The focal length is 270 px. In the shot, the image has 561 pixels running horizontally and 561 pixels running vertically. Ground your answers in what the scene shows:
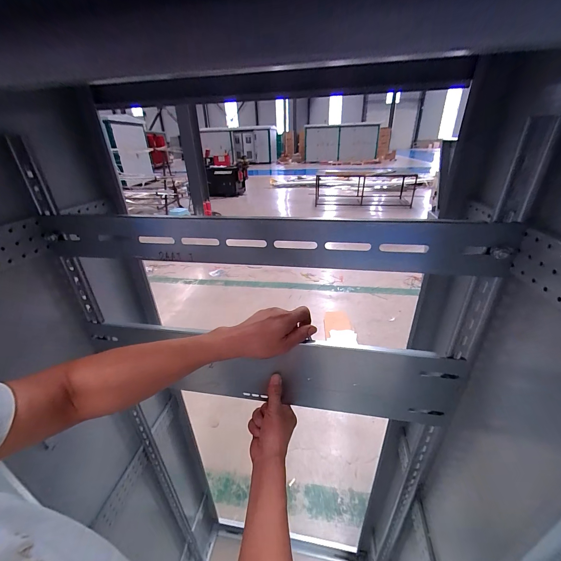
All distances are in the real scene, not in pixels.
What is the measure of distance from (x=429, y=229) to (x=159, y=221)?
36.6 centimetres

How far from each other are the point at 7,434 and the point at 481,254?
0.577 m

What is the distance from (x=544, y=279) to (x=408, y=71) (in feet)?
0.990

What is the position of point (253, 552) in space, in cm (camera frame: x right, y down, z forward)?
(-3.3, 33.2, 32.6)

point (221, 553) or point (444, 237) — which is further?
point (221, 553)

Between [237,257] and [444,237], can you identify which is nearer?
[444,237]

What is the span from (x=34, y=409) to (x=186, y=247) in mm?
259

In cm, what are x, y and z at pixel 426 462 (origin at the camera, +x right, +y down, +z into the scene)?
(29.8, 37.0, 54.3)

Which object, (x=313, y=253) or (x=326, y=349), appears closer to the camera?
(x=313, y=253)

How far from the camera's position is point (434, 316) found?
53.0 centimetres

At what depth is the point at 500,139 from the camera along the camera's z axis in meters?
0.388

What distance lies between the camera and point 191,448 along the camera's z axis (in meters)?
1.226

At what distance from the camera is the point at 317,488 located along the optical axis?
1.331 metres

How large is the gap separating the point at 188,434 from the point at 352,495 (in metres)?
0.849

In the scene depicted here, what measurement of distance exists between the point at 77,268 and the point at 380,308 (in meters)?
2.512

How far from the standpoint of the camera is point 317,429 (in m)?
1.600

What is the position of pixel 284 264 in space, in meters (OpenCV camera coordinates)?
(0.006, -0.023, 0.386)

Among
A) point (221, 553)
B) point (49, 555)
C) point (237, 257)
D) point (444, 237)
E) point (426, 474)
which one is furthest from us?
point (221, 553)

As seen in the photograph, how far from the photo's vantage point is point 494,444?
46.0cm

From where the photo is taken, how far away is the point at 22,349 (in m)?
0.447

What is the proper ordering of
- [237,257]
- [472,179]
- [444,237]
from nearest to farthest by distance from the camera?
[444,237], [237,257], [472,179]

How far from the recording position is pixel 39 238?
0.422 m

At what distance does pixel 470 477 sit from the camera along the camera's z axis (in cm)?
50.1
